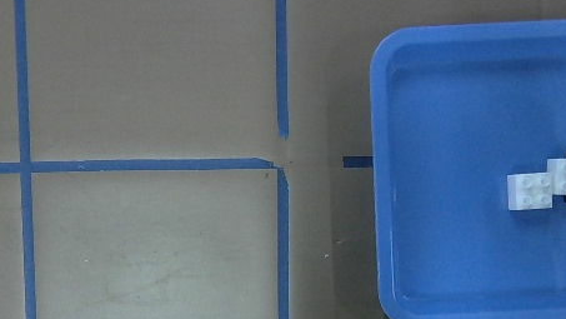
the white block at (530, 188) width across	3.7 centimeters.
